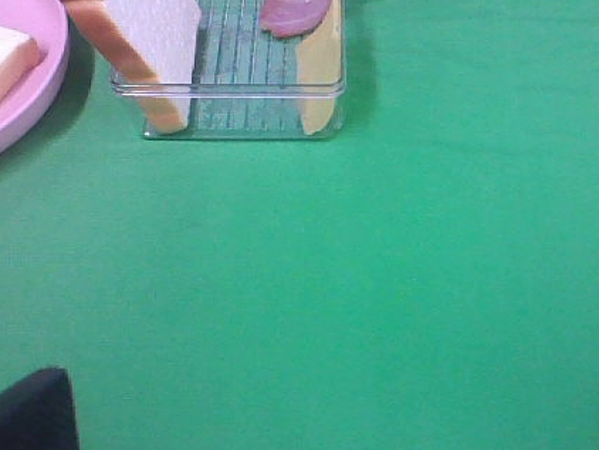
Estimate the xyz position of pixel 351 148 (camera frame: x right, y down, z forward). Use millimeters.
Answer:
(31, -46, 422)

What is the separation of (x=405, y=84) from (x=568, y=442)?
0.775 feet

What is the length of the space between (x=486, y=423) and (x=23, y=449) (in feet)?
0.868

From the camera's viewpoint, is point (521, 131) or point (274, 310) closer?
point (274, 310)

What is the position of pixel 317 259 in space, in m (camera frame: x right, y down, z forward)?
(0.010, 0.018, 0.380)

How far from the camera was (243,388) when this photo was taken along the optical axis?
0.341m

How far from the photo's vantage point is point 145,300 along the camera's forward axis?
36.9cm

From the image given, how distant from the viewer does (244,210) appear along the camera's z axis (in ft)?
1.307

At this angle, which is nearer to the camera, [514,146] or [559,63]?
[514,146]

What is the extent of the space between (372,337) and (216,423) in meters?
0.086

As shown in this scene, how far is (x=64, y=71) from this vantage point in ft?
1.457

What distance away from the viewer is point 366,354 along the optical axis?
34.9 cm

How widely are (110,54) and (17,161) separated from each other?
9.1 centimetres

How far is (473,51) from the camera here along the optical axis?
1.530ft

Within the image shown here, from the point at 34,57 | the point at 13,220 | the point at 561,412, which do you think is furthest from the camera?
the point at 34,57

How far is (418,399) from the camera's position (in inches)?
13.20

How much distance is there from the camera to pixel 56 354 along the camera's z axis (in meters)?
0.354

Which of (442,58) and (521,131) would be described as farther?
(442,58)

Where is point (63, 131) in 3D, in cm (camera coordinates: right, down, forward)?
(-14.0, -5.6, 43.3)

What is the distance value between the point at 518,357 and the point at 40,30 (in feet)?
1.173

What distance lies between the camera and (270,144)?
0.425 m

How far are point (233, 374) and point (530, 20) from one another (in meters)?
0.316

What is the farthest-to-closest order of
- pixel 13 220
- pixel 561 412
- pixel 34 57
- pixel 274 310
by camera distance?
pixel 34 57, pixel 13 220, pixel 274 310, pixel 561 412
